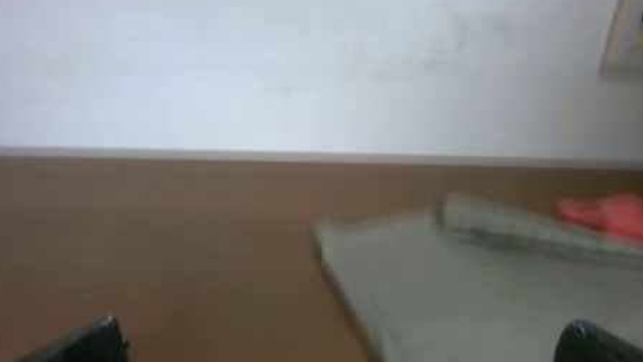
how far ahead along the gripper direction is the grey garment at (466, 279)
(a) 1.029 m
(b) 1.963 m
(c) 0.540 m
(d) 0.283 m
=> d
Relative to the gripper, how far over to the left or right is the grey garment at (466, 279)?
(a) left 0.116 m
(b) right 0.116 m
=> b
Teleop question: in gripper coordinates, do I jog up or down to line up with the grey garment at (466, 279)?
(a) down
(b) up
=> a
